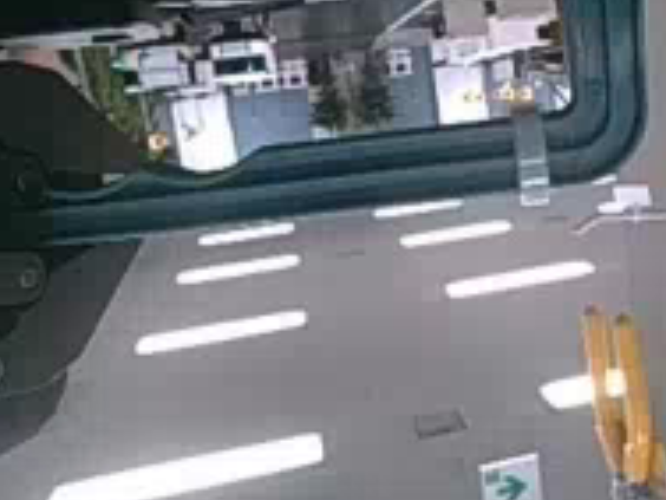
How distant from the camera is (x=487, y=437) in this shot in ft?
11.362

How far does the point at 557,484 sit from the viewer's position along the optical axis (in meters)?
3.202

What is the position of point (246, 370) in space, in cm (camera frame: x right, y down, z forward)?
(-41.7, 61.2, 407.5)

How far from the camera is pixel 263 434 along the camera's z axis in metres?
3.703

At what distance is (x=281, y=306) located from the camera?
443.8 centimetres

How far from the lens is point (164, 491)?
11.574 ft

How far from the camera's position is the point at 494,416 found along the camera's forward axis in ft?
11.665

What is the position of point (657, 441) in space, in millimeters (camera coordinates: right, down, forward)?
(179, 107, 404)

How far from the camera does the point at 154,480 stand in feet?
11.723

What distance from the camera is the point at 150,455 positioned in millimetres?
3722

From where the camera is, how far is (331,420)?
3696 millimetres
